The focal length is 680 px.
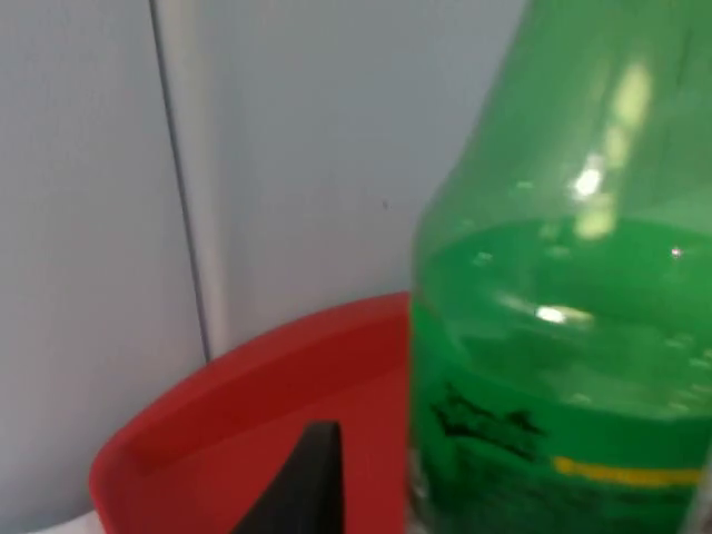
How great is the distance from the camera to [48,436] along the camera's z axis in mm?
289

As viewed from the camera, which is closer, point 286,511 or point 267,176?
point 286,511

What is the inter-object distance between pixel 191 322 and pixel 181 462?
0.062m

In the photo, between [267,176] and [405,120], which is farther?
[405,120]

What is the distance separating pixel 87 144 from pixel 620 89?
0.906ft

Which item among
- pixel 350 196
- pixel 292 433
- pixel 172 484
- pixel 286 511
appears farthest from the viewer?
pixel 350 196

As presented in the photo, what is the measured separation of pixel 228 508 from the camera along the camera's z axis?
268 millimetres

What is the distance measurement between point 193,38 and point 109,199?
6.9 cm

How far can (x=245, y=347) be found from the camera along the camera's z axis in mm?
320

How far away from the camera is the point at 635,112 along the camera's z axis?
37.7cm

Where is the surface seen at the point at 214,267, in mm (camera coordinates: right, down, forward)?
(-66, -5, 307)

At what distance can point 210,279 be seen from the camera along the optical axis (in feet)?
1.012

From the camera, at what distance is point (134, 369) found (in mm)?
303

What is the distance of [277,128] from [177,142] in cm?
4.6

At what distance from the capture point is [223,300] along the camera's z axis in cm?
31.8

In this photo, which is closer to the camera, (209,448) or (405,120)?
(209,448)

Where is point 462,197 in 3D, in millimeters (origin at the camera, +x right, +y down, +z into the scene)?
(58, -46, 387)

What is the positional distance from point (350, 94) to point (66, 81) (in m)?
0.125

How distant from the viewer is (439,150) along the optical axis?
36.9cm

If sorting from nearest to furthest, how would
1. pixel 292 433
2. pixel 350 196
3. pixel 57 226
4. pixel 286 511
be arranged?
pixel 286 511, pixel 57 226, pixel 292 433, pixel 350 196

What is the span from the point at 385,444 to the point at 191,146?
15.0 cm

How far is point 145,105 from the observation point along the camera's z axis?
0.257m

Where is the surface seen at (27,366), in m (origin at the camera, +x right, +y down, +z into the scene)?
(-0.131, 0.034, 0.270)
